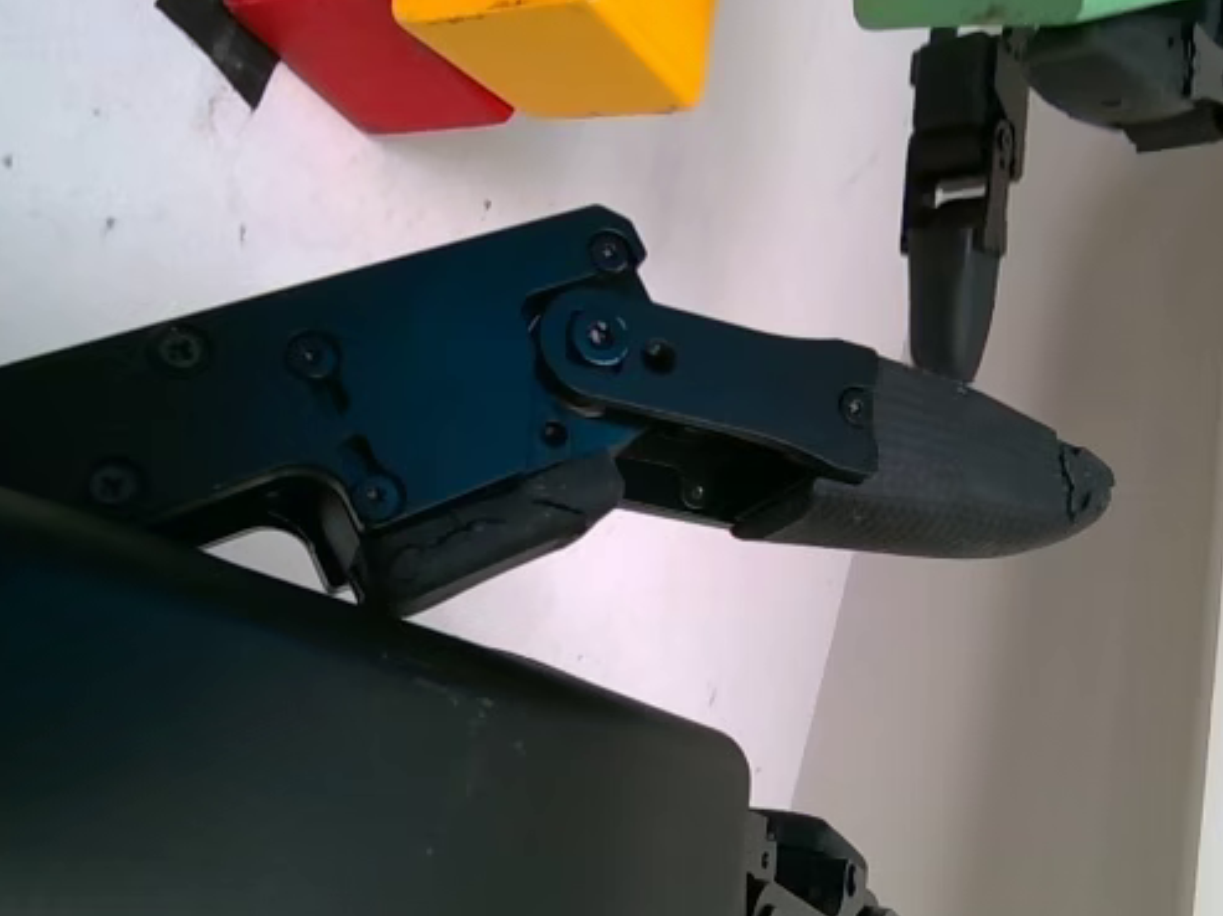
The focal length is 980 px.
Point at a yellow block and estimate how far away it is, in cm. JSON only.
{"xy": [576, 8], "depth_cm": 18.1}
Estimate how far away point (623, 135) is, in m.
0.379
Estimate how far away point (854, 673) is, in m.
0.927
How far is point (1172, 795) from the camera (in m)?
0.808
